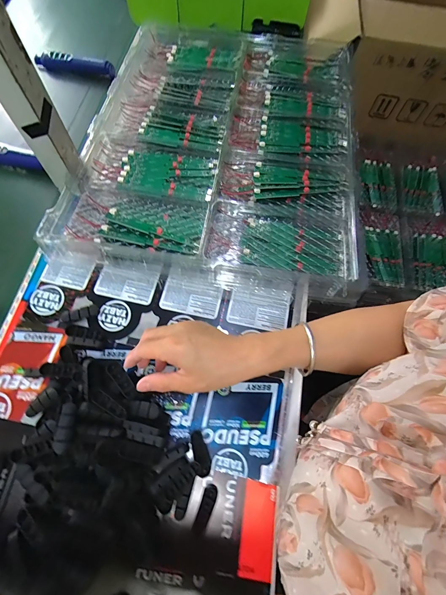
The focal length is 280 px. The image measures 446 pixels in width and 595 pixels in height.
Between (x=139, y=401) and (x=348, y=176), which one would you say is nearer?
(x=139, y=401)

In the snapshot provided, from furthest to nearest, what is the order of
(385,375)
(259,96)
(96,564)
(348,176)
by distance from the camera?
(259,96), (348,176), (96,564), (385,375)

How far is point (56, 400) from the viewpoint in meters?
0.315

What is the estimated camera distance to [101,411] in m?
0.315

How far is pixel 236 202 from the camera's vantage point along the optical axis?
429 mm

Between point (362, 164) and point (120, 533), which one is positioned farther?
point (362, 164)

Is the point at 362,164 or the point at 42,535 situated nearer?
the point at 42,535

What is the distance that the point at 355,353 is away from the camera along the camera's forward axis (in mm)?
307

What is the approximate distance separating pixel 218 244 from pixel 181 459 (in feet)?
0.893

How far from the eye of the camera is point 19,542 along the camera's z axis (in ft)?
0.937

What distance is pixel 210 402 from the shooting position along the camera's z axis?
1.150 feet

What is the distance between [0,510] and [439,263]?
809 millimetres

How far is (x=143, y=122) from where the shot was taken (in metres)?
0.490

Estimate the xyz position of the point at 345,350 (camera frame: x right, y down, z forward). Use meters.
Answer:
(0.134, 0.057, 0.308)

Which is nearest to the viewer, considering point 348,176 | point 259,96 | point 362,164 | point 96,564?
point 96,564

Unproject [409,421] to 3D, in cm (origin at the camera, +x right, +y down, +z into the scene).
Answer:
(13.2, 8.8, 20.0)

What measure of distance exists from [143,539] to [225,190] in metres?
0.448

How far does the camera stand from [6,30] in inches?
11.36

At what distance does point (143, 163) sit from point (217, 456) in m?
0.432

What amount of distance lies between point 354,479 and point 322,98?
62.2cm

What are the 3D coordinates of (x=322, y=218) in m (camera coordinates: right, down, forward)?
(0.150, -0.119, 0.427)

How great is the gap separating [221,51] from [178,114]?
0.801ft

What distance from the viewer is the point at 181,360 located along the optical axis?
0.284m
